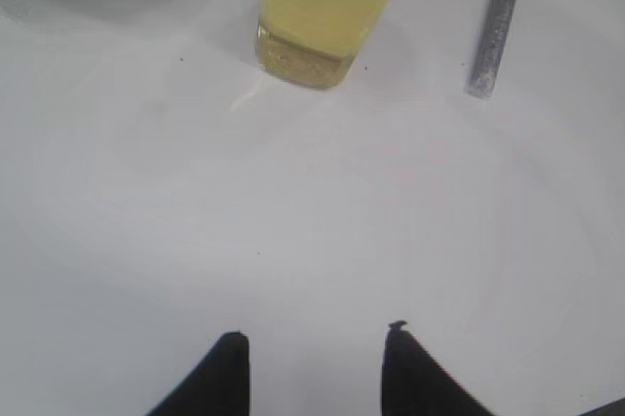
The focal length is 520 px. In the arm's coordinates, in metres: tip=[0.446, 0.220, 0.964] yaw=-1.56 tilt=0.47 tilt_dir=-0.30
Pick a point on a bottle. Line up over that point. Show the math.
Bottle: pixel (313, 34)
Where the gripper would land: (261, 310)
Offset right in the picture ≈ 0.022 m
Offset up in the picture ≈ 0.148 m
Picture right, in the arm's axes = (cos(yaw), sin(yaw)) = (cos(-1.56), sin(-1.56)) = (0.011, -1.000)
Picture up, in the arm's axes = (-sin(yaw), cos(yaw)) = (1.000, 0.011)
Move = offset right × picture right + offset up × picture up = 0.022 × (0.011, -1.000) + 0.148 × (1.000, 0.011) = (0.148, -0.020) m
New position = tip + move = (0.446, 0.220) + (0.148, -0.020) = (0.594, 0.200) m
Distance to move = √(0.148² + (-0.020)²) = 0.149 m
Lined up before moving (within 0.02 m)? 0.149 ≥ 0.02, so no
